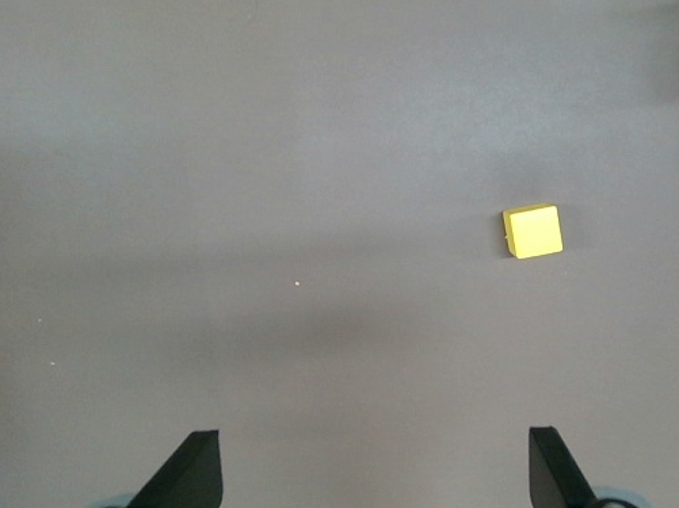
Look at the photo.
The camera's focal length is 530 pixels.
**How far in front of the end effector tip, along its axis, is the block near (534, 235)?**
38.6 centimeters.

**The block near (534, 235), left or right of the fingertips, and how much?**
Right by 14.4 centimeters.

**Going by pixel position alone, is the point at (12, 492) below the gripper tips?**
Yes.

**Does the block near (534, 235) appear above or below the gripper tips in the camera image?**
Above.

